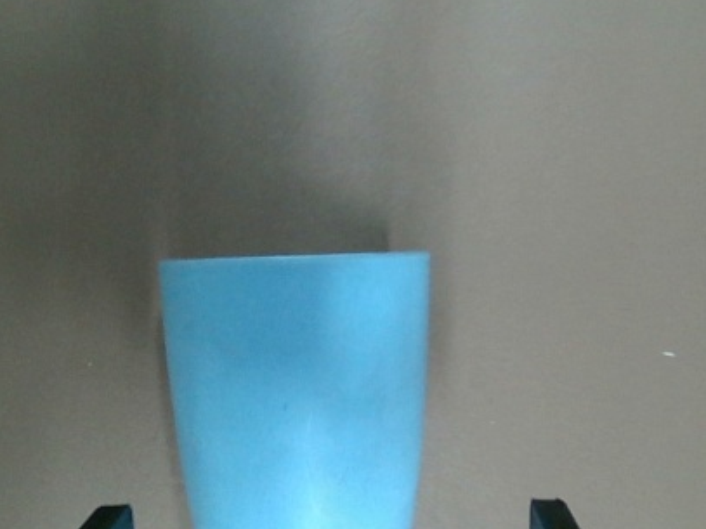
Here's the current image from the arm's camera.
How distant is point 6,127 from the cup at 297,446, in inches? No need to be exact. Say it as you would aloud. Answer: Six inches
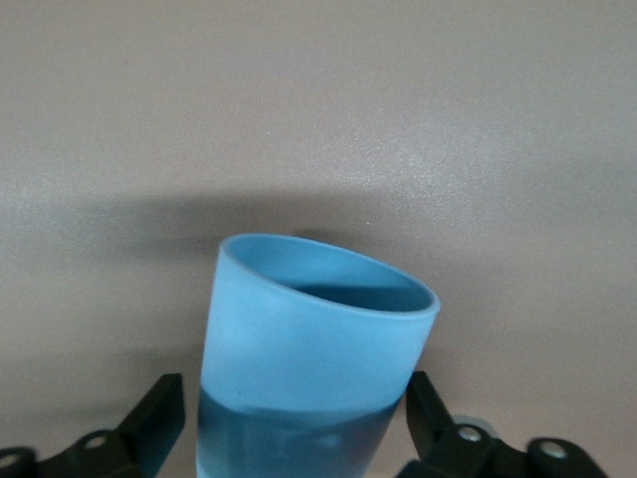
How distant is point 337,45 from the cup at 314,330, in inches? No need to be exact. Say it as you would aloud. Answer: Five inches
